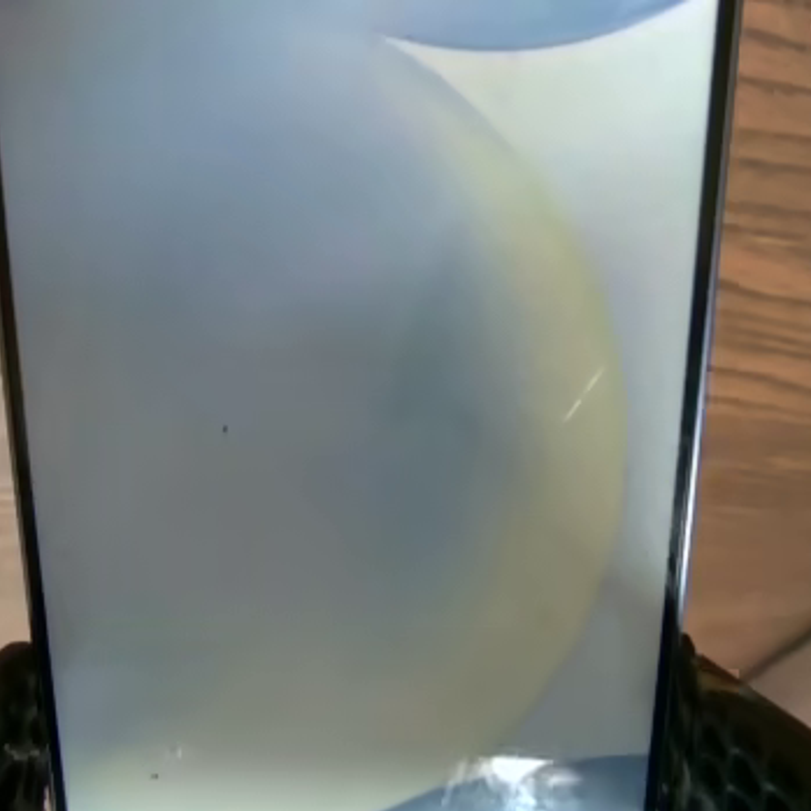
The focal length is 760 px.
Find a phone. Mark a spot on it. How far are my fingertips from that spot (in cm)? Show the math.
Where the fingertips would meet: pixel (361, 687), depth ≈ 9.5 cm
Phone: pixel (354, 205), depth ≈ 7.4 cm
Ahead = object depth − fingertip depth = 7.4 − 9.5 = -2.1 cm
Right of the fingertips ≈ 0.0 cm
Down from the fingertips ≈ -5.5 cm
Straight-line distance = √(ahead² + right² + down²) = √((-2.1)² + 0.0² + (-5.5)²) = 5.9 cm
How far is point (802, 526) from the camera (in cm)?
27.5
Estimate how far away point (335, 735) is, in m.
0.086
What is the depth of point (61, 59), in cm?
7.0
